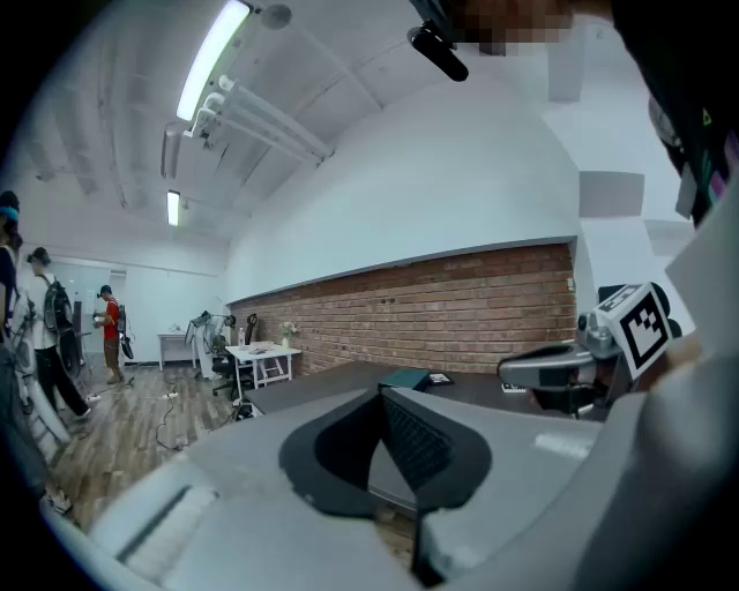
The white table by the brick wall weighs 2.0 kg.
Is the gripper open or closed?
The gripper looks closed, with its fingertips together.
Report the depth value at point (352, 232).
About 120.6 centimeters.
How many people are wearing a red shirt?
One person is wearing a red shirt.
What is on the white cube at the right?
A black-and-white square marker.
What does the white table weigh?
2.0 kg
